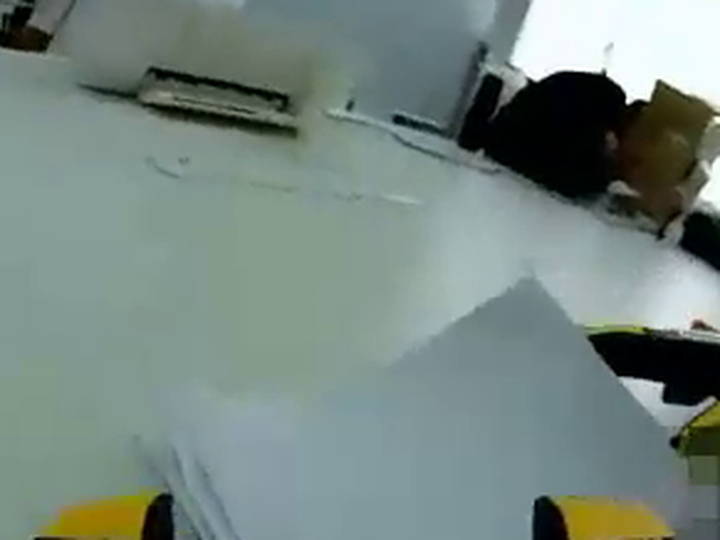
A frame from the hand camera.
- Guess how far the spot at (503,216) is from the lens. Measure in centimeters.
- 71.3 cm
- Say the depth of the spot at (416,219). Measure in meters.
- 0.533 m
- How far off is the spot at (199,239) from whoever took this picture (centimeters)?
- 31.5 cm
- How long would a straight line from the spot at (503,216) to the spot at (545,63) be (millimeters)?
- 2541 mm
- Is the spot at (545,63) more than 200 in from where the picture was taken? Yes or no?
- No
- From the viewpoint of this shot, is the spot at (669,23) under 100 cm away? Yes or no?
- No
